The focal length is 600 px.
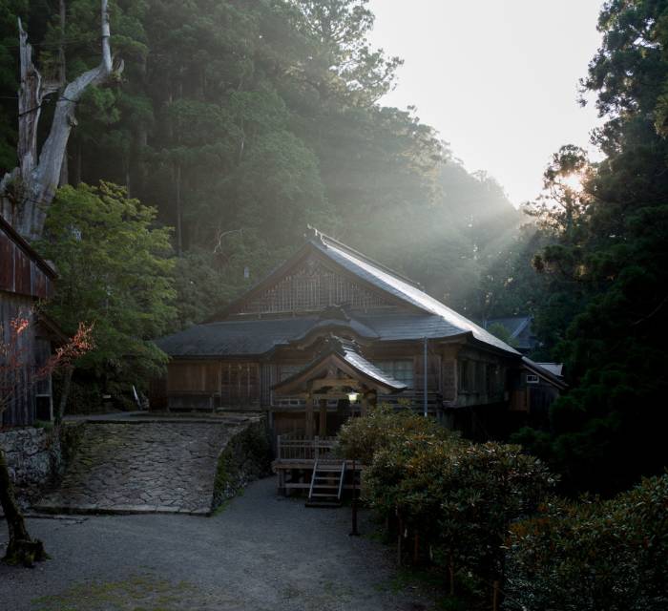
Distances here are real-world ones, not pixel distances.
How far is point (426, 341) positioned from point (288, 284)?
7.09m

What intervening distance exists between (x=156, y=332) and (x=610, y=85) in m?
23.2

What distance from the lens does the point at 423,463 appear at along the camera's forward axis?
29.6 ft

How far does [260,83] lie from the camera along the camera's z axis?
39.8 m

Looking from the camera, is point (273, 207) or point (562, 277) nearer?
point (562, 277)

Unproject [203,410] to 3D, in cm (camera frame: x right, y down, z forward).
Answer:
(-477, 386, 2188)

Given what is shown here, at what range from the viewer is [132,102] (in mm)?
34438

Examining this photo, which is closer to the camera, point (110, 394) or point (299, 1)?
point (110, 394)

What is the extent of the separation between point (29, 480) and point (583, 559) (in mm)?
13304

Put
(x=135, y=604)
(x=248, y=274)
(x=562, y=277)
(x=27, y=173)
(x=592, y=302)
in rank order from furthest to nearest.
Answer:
(x=248, y=274)
(x=27, y=173)
(x=562, y=277)
(x=592, y=302)
(x=135, y=604)

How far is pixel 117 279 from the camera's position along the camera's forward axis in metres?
17.6

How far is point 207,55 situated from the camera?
3734 centimetres

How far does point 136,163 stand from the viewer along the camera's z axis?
3666 centimetres

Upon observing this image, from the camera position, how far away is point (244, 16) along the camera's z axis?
38.3 m

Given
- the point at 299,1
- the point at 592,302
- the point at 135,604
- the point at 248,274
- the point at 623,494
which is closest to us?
the point at 623,494

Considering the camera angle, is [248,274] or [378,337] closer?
[378,337]

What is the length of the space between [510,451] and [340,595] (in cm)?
326

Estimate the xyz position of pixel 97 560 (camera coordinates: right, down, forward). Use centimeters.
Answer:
(-404, 437, 1022)

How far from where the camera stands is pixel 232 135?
35406 millimetres

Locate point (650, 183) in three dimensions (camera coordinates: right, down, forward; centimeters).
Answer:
(882, -339, 1666)

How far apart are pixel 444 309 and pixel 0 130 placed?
23090mm

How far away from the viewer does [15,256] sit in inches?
557

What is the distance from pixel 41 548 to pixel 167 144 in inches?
1271
